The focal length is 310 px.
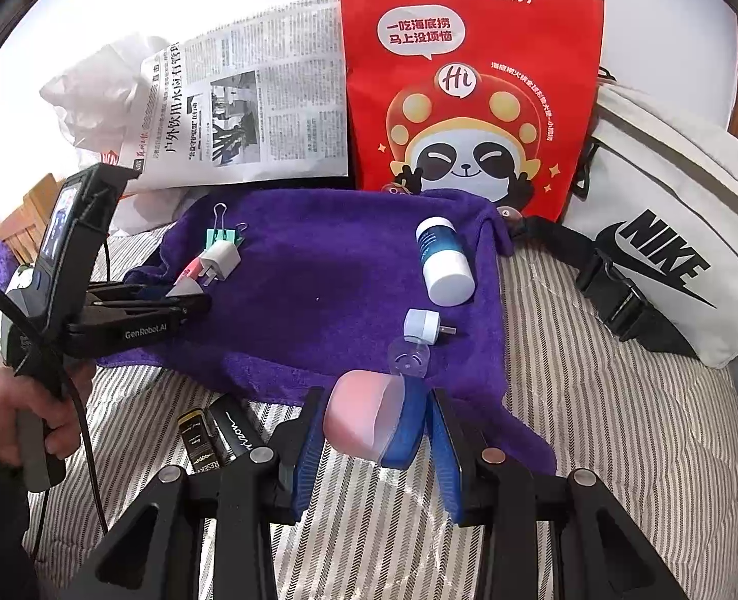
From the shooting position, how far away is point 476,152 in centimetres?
25.6

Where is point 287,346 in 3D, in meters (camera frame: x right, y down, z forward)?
(-0.060, 0.033, 0.222)

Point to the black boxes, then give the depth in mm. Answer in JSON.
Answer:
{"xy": [218, 438], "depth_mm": 179}

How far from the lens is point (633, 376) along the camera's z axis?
183 millimetres

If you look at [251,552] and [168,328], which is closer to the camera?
[251,552]

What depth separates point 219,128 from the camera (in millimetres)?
278

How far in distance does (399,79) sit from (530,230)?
192mm

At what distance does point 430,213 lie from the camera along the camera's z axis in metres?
0.288

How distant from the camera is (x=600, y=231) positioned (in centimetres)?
24.2

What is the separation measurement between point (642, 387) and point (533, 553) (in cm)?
23.4

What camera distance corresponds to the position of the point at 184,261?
0.961ft

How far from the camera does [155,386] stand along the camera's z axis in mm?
207

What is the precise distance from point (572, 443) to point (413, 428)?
0.140m

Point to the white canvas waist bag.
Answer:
(676, 235)

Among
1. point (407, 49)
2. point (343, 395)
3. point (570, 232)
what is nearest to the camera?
point (343, 395)

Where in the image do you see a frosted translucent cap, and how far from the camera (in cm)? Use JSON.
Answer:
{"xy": [363, 415], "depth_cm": 10.2}

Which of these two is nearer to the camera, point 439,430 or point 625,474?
point 439,430

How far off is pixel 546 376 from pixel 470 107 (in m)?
0.231

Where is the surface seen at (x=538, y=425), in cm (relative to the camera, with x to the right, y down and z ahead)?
(11.1, 8.1, 17.1)

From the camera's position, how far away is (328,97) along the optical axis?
250 millimetres
